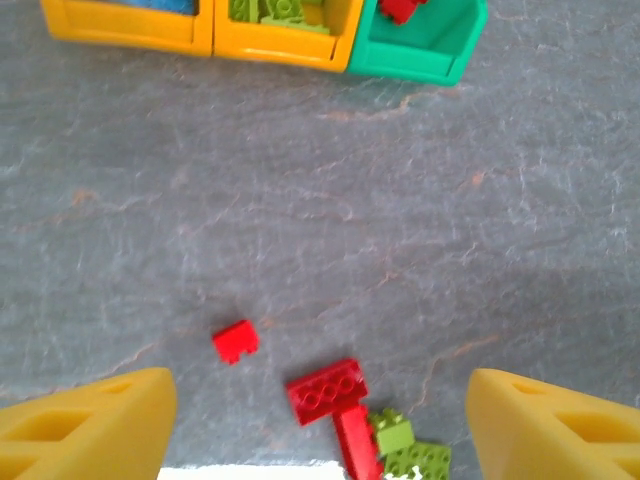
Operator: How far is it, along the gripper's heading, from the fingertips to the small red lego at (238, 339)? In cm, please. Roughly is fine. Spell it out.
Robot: Seventeen centimetres.
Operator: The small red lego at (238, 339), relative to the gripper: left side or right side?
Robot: Left.
